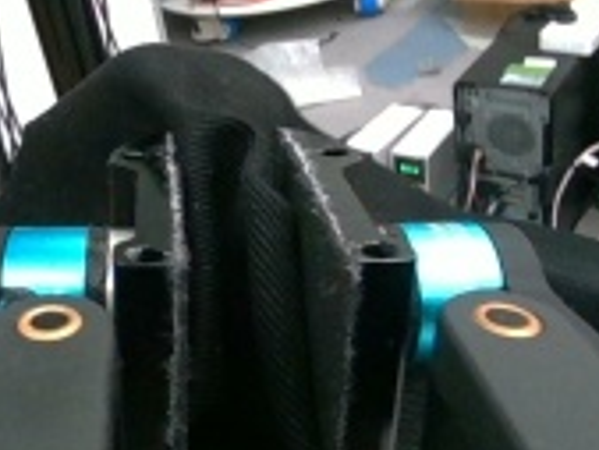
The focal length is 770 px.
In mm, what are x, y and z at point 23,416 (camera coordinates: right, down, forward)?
(-21, 15, 57)

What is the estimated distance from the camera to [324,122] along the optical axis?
6.960 ft

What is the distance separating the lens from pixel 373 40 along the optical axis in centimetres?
254.6

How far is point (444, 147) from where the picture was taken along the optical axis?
164.4 cm

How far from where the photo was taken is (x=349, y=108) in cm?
217.1

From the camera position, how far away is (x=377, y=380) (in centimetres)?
8.4

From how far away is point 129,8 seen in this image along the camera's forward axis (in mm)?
2158

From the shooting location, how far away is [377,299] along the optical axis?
0.08 m

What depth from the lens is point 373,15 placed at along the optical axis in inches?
107.27

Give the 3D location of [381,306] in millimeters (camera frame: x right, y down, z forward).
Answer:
(8, 8, 81)

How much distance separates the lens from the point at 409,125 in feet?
5.68
